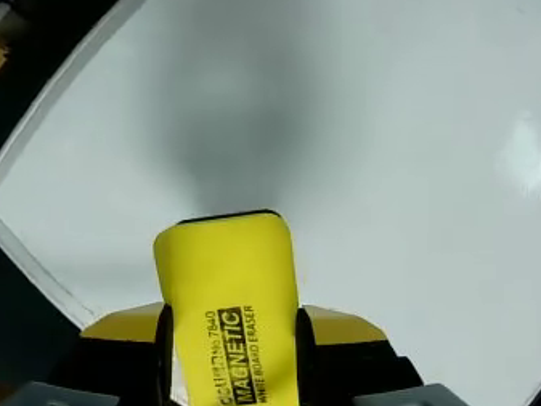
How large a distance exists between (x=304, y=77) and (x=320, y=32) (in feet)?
0.113

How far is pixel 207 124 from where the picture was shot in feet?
0.651

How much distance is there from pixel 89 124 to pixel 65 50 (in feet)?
0.194

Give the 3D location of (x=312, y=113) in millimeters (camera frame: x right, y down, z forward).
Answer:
(27, -55, 205)

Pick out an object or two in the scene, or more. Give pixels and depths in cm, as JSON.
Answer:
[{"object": "eraser", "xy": [230, 332], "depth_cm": 10.6}]

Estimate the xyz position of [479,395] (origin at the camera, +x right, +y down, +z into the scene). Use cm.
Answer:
(21.4, 19.9, 25.3)

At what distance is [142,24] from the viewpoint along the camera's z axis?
0.186 meters

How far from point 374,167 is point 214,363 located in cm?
15.8

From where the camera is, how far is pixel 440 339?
23.5cm

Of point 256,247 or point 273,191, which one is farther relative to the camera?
point 273,191

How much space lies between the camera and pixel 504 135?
22.5 cm

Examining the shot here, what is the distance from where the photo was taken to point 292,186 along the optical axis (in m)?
0.208

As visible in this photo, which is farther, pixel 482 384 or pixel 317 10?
pixel 482 384

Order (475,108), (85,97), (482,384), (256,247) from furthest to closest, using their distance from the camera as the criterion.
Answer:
1. (482,384)
2. (475,108)
3. (85,97)
4. (256,247)

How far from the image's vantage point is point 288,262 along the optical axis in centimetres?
10.9

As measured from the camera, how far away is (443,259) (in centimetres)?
22.7

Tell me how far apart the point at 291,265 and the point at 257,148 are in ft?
0.356

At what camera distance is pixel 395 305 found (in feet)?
0.741
